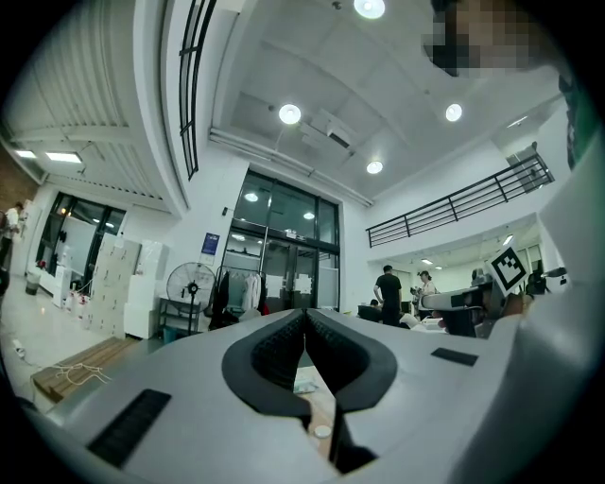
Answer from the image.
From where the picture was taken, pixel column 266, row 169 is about 4.075 metres away.
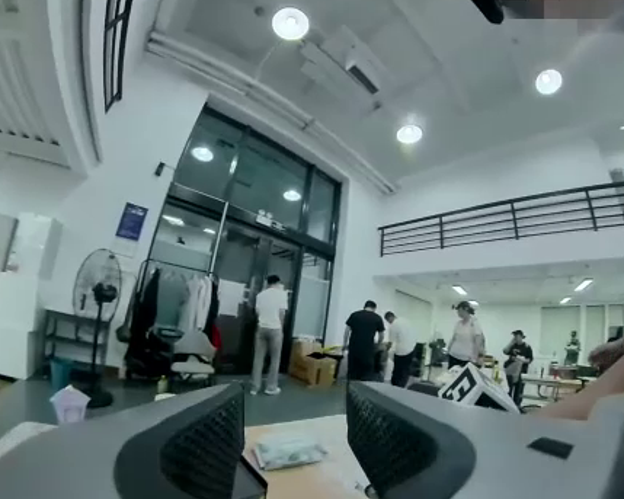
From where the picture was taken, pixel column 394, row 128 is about 5.100 metres away.
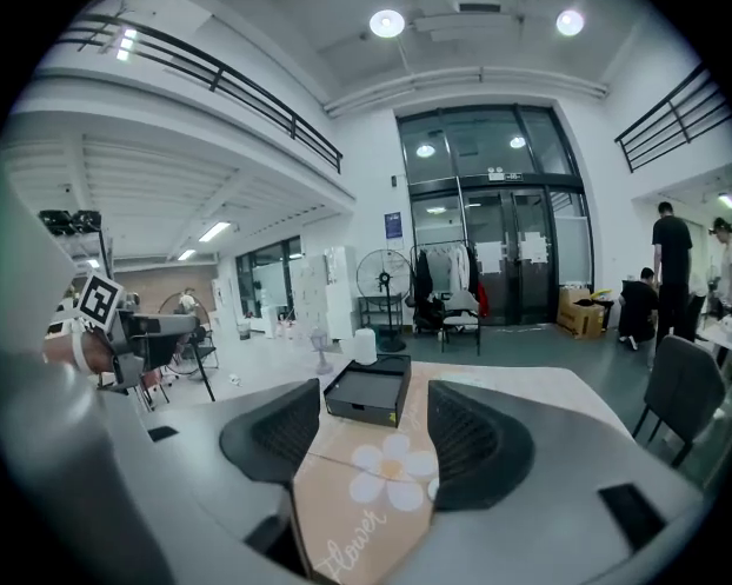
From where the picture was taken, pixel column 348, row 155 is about 3.198 metres away.
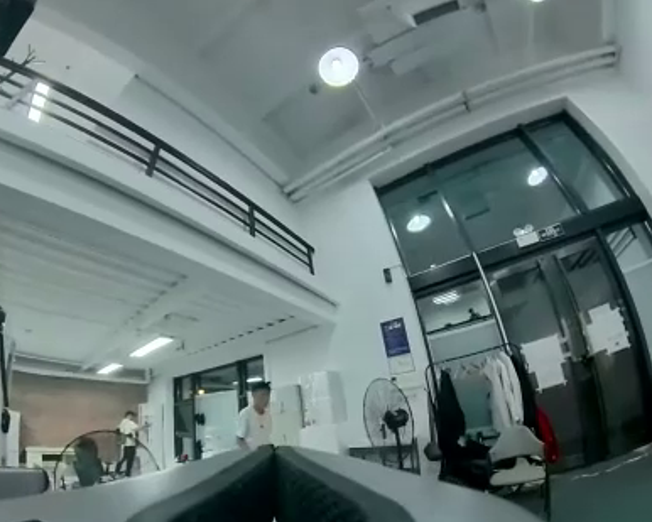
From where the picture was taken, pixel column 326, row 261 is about 4.088 metres away.
